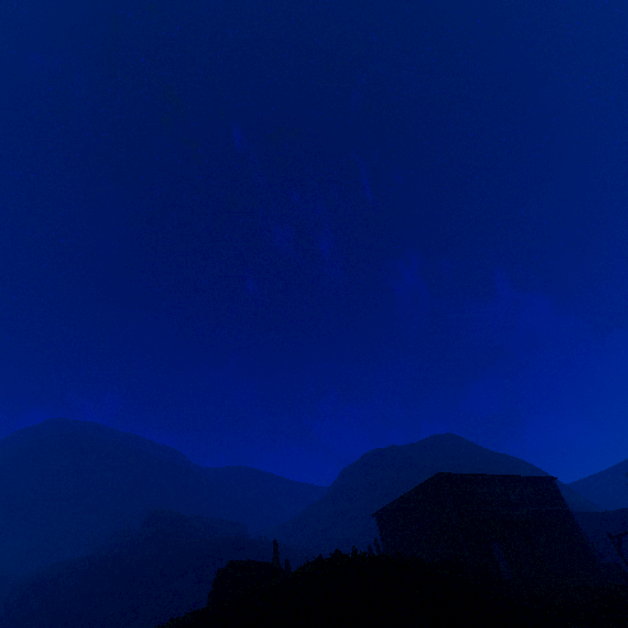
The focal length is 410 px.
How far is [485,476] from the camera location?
2764 cm

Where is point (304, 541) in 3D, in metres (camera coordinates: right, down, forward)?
(-1.82, 36.92, 64.27)

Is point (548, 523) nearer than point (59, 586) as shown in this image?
Yes

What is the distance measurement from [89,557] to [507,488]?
1983 inches

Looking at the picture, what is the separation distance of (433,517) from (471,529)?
3.14 metres

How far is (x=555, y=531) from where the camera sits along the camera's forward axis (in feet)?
88.5

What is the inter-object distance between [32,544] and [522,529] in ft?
261

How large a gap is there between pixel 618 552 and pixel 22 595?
6019 centimetres

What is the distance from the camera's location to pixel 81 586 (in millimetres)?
43237

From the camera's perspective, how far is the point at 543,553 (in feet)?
89.7

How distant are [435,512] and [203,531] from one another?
4419 cm

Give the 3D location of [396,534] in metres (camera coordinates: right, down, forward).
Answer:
(5.67, 15.62, 28.73)

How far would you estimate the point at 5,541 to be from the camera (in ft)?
217

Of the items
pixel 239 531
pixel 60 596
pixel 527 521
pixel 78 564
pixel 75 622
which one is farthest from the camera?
pixel 239 531

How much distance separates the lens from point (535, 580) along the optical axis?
2046 centimetres

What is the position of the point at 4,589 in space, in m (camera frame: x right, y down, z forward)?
(-41.15, 36.51, 48.81)

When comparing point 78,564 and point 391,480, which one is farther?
point 391,480

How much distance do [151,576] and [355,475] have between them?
41629 mm

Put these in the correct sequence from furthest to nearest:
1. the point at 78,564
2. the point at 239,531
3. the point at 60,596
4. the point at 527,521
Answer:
the point at 239,531 > the point at 78,564 > the point at 60,596 > the point at 527,521

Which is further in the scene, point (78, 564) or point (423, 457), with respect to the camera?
point (423, 457)

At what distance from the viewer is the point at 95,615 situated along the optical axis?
39.1m

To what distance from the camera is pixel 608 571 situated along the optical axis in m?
26.7

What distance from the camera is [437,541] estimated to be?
2532 cm
